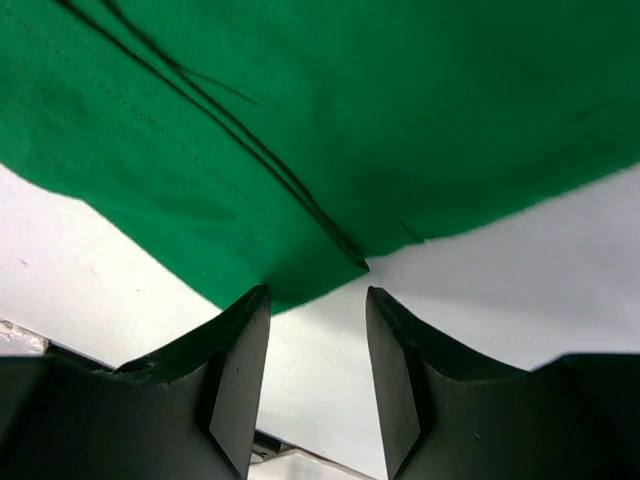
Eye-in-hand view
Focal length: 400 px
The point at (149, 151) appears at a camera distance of 11.9 cm.
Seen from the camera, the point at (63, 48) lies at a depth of 10.0 cm.
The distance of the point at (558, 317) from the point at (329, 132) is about 11.1 cm.
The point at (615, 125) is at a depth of 8.9 cm.
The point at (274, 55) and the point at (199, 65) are 2.0 cm apart.
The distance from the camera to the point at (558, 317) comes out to 14.5 cm.
